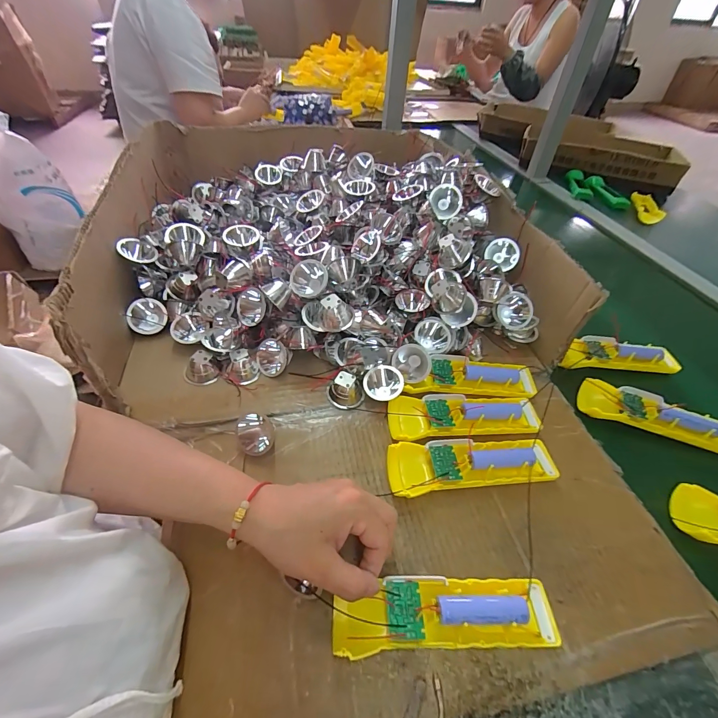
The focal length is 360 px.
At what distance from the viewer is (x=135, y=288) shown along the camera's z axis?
43.2 centimetres

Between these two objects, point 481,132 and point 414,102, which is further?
point 414,102

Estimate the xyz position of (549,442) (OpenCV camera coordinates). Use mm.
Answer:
(201, 88, 377)

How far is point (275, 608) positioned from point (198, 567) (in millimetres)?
70

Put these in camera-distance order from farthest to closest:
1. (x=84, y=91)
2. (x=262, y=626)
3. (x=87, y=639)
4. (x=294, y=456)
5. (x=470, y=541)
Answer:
(x=84, y=91) → (x=294, y=456) → (x=470, y=541) → (x=262, y=626) → (x=87, y=639)

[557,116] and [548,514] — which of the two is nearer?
[548,514]

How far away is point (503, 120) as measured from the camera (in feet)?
3.20

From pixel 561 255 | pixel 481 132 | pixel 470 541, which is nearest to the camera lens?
pixel 470 541

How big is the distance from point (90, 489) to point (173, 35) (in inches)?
29.67

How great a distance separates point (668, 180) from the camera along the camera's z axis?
2.516 ft

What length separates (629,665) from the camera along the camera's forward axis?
0.823 ft

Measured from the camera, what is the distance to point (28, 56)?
1.40m

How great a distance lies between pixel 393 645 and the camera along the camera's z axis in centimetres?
24.5

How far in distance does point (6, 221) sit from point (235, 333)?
3.950ft

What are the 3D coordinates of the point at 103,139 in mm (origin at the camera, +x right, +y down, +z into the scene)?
(-1231, -1057, 1725)

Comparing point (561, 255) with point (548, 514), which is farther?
point (561, 255)

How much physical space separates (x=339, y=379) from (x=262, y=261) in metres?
0.16

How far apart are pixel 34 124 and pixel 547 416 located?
2.32 m

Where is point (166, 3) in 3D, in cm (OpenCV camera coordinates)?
(-31.5, -58.4, 58.7)

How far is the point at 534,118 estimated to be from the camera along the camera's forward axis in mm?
925

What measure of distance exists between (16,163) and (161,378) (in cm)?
106.7

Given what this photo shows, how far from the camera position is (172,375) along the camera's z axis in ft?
1.31

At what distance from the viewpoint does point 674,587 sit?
0.921 ft
